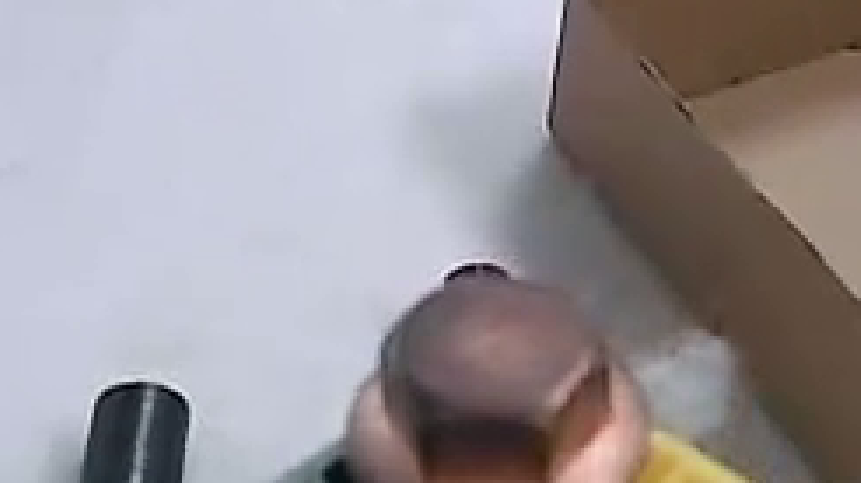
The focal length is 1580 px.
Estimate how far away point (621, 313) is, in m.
0.340
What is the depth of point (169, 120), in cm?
37.0
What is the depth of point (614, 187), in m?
0.355
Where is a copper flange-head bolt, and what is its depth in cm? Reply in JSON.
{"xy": [495, 435], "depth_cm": 10.4}
